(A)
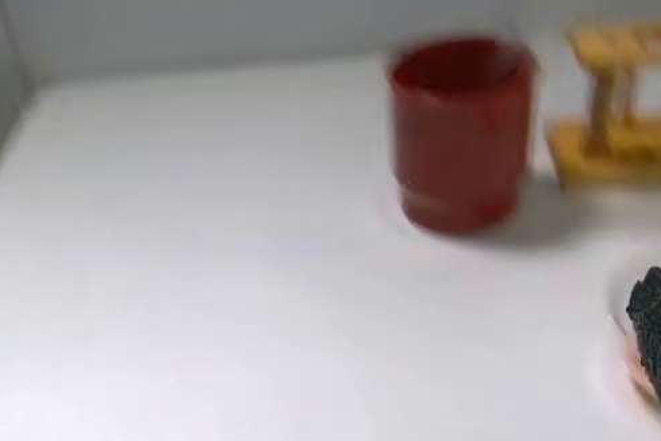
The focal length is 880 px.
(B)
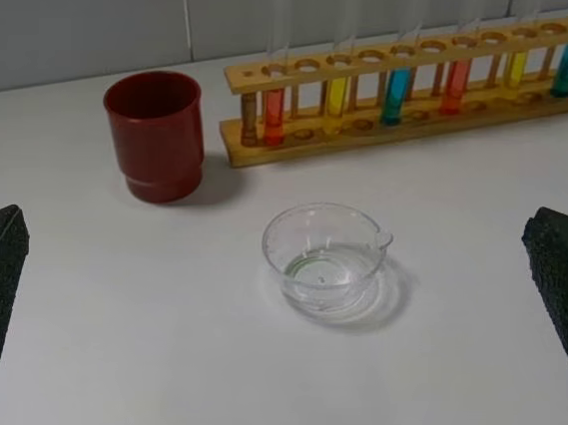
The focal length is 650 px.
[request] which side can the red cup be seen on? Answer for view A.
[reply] Right.
